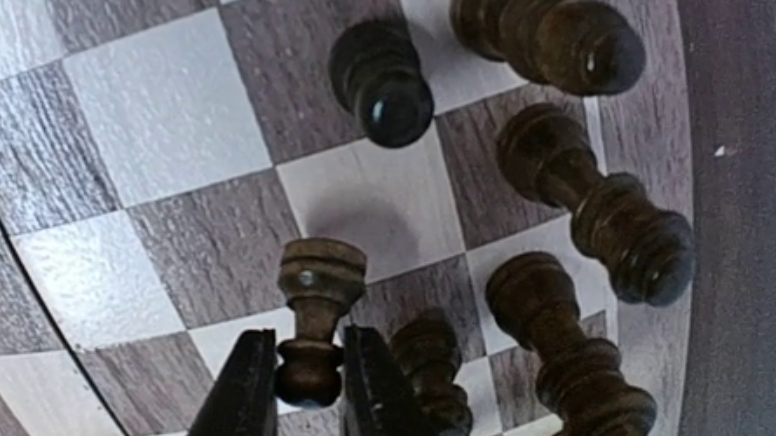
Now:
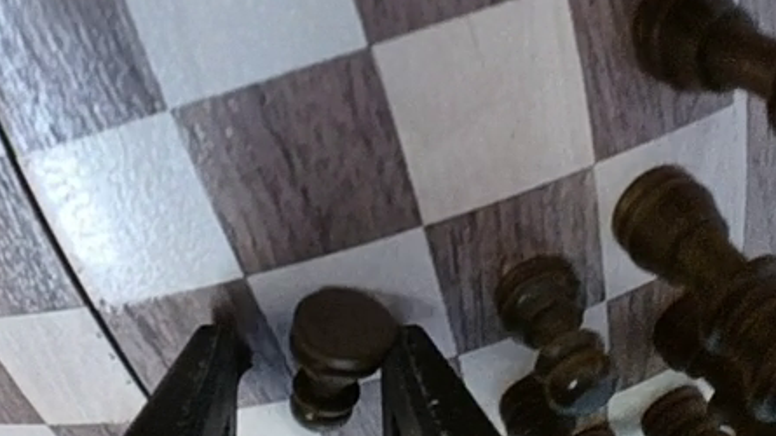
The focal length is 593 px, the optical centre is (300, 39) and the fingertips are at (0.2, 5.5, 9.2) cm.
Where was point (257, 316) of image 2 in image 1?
[197, 358]
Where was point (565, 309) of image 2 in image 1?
[440, 365]
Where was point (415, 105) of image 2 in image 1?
[312, 209]
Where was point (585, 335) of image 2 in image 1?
[451, 387]
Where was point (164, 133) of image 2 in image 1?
[122, 224]
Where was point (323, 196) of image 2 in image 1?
[243, 273]
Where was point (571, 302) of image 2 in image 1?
[445, 360]
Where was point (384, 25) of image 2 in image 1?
[285, 151]
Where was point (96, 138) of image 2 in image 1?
[71, 226]
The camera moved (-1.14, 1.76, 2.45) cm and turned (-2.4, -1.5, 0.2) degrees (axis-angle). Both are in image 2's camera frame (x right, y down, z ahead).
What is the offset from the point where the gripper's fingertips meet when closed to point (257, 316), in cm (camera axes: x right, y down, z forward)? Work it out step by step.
Match in image 1: (197, 358)
Lens distortion: too large to triangulate
Depth ≈ 9.2 cm
Right of the camera ≈ -0.7 cm
Down from the camera ≈ 4.7 cm
From the fingertips = (right, down, depth) - fingertips = (-0.7, 4.7, 9.2) - (0.2, 5.5, 9.2) = (-0.9, -0.8, 0.0) cm
Between the fingers? yes
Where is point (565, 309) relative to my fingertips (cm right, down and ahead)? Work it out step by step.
Match in image 1: (440, 365)
Lens distortion: too large to triangulate
Depth ≈ 7.9 cm
Right of the camera ≈ 4.1 cm
Down from the camera ≈ 4.2 cm
From the fingertips = (right, down, depth) - fingertips = (4.1, 4.2, 7.9) - (0.2, 5.5, 9.2) = (3.9, -1.3, -1.3) cm
Between the fingers? maybe
